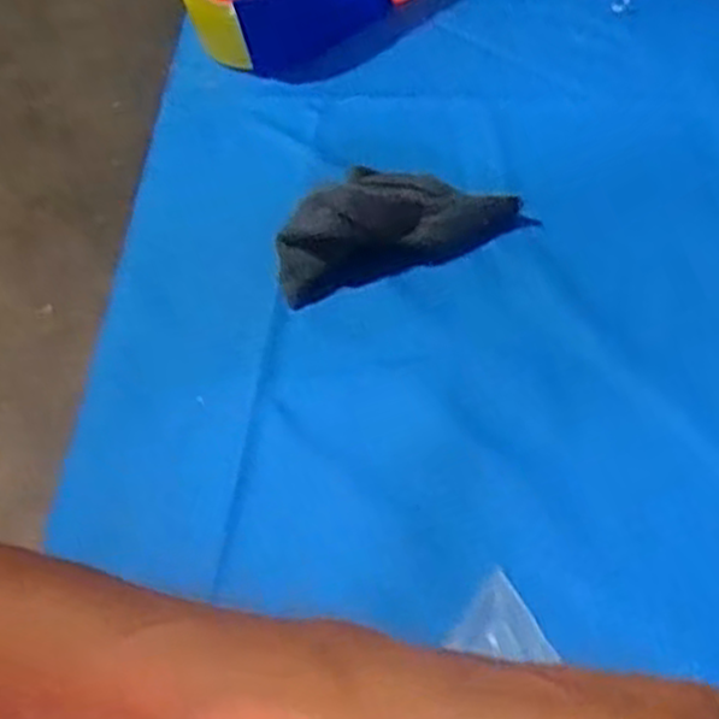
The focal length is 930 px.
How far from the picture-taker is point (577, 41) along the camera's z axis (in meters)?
0.603

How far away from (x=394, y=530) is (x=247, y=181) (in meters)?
0.252

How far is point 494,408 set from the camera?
1.529ft

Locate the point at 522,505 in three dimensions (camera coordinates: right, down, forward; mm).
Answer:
(79, 70, 447)

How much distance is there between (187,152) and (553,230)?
247 millimetres

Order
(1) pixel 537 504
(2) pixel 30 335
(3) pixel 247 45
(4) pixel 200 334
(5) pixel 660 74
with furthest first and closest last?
(2) pixel 30 335 > (3) pixel 247 45 > (5) pixel 660 74 > (4) pixel 200 334 > (1) pixel 537 504

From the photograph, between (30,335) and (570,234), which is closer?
(570,234)

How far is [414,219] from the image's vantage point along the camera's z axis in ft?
1.682

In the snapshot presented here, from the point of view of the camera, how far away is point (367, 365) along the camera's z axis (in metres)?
0.496

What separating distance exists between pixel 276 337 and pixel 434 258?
98 millimetres

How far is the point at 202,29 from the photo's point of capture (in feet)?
2.136

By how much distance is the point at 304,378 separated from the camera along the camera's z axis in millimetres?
494

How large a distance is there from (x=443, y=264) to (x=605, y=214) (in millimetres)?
112

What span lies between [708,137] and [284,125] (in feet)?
0.865

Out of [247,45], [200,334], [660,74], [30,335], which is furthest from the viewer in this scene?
[30,335]

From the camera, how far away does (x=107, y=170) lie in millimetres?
1530

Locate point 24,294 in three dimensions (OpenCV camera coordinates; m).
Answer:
(-0.506, -0.100, 1.450)

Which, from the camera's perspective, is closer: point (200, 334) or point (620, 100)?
point (200, 334)

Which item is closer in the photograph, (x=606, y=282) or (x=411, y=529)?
(x=411, y=529)

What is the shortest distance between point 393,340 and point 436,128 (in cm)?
16.3

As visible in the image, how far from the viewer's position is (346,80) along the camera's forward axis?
611 mm

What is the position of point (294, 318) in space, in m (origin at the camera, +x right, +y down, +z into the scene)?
(-0.035, -0.023, 0.515)

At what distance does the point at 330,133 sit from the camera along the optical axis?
58.5 cm
